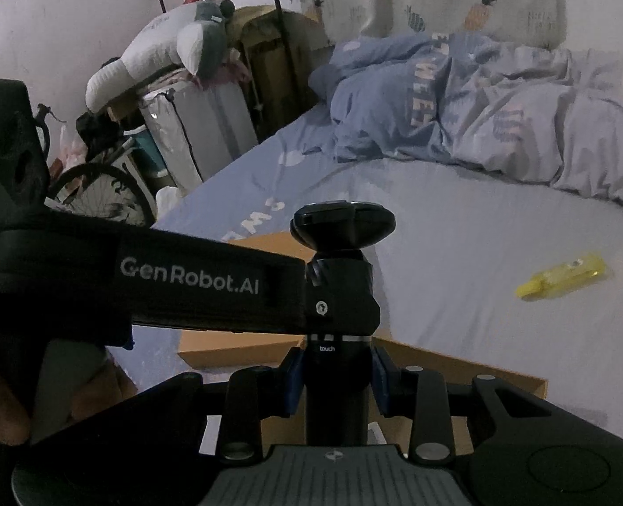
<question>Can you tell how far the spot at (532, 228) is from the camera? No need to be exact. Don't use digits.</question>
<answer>Fifty-four centimetres.</answer>
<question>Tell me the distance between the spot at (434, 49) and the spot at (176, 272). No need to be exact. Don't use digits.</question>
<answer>One hundred seventeen centimetres.</answer>
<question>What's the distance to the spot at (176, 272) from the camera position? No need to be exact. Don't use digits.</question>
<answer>Six centimetres.</answer>
